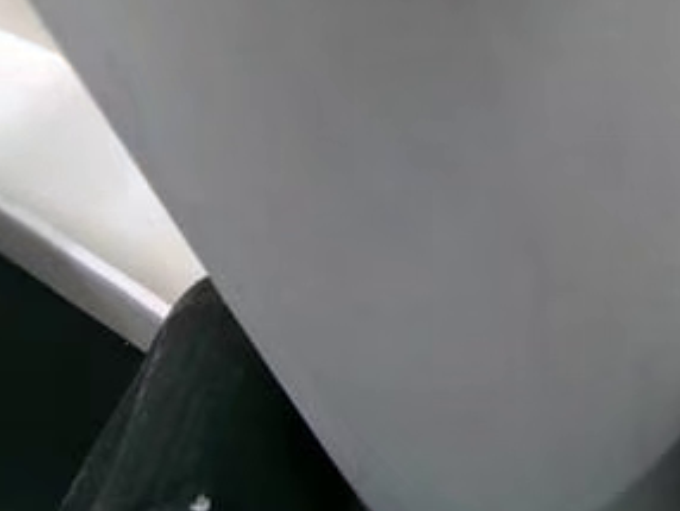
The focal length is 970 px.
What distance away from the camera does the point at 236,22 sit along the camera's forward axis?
0.181 ft

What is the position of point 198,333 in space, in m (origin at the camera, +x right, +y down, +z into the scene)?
(-0.010, 0.005, 0.069)

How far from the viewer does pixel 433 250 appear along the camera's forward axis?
5.3cm

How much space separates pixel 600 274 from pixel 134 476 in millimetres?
31

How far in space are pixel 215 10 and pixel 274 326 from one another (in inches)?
0.76

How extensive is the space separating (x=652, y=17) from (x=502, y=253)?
0.016 meters

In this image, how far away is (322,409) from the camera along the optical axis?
0.209 feet

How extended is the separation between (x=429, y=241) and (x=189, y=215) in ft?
0.048

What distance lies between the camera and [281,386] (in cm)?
6.6

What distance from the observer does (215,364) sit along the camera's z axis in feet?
0.217

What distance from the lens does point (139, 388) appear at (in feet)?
0.233

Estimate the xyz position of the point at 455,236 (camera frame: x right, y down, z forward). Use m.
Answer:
(0.006, -0.001, 0.052)

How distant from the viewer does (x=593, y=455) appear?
6.2 centimetres

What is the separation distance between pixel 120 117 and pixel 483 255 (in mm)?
23

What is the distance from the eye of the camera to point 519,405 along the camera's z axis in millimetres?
58

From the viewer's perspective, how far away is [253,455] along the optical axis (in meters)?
0.062

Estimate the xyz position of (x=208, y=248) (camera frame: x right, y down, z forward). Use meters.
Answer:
(-0.008, -0.001, 0.059)
